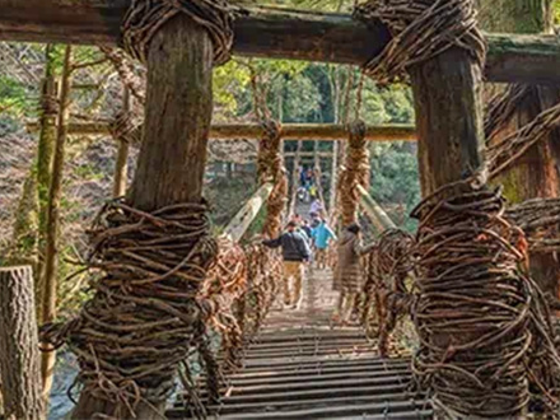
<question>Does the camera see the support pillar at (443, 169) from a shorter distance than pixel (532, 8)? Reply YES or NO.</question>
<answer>YES</answer>
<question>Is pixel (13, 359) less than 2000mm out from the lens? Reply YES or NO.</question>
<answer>NO</answer>
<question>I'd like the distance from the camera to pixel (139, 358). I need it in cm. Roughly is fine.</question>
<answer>330cm</answer>
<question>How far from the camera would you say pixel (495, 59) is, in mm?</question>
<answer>4014mm</answer>
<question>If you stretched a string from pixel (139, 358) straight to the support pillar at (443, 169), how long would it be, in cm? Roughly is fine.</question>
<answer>224cm</answer>
